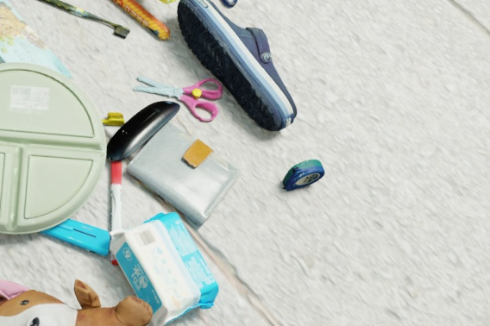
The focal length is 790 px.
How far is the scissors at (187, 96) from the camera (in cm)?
116.3
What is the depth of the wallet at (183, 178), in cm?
109.2
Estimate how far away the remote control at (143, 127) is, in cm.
110.9
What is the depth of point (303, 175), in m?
1.098
